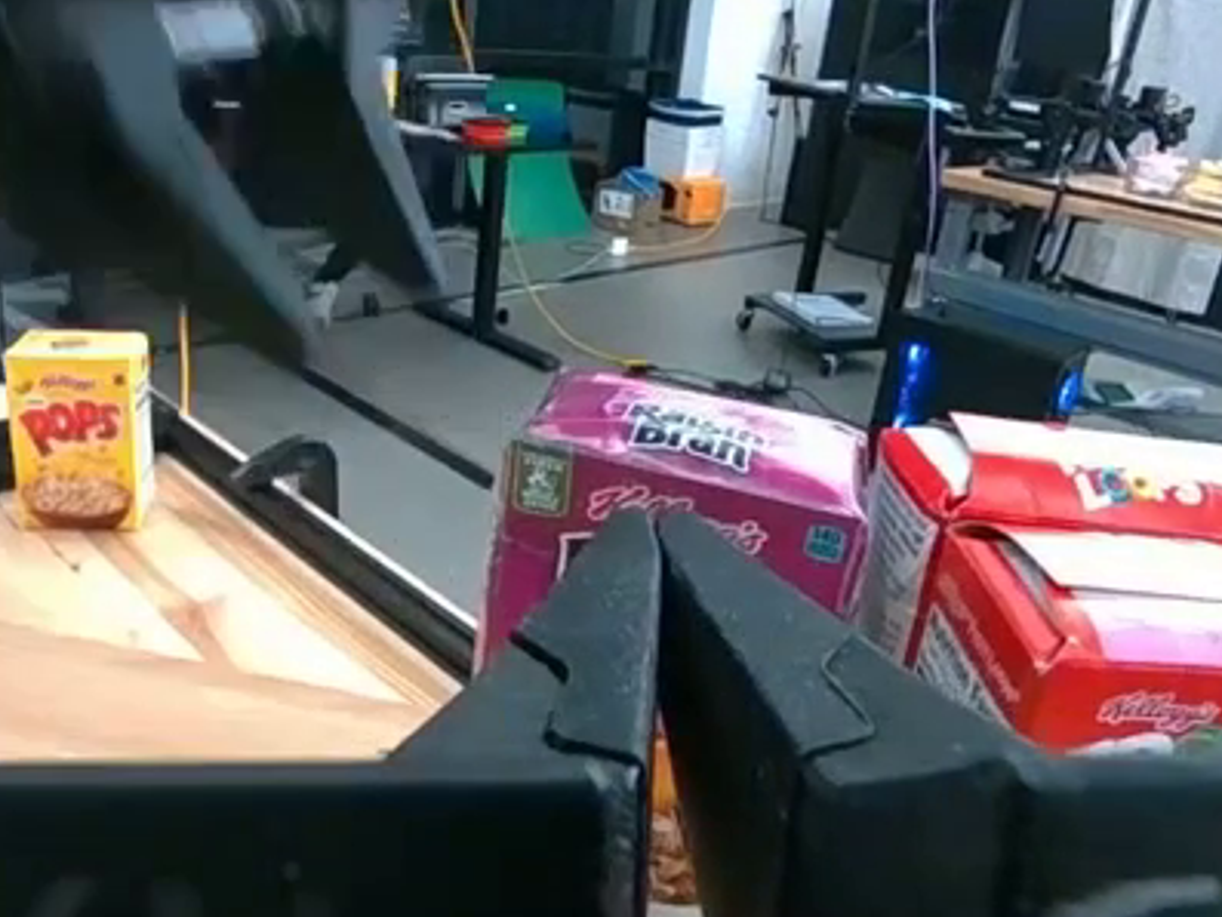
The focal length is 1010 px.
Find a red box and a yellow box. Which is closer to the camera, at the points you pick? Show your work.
Red box: pixel (1158, 644), depth ≈ 15.6 cm
Yellow box: pixel (78, 373), depth ≈ 60.7 cm
Comparison: 15.6 < 60.7
Answer: red box
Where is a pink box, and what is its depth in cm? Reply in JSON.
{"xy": [632, 444], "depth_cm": 20.1}
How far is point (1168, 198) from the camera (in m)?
2.797
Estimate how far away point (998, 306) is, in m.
2.826
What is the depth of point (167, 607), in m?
0.573
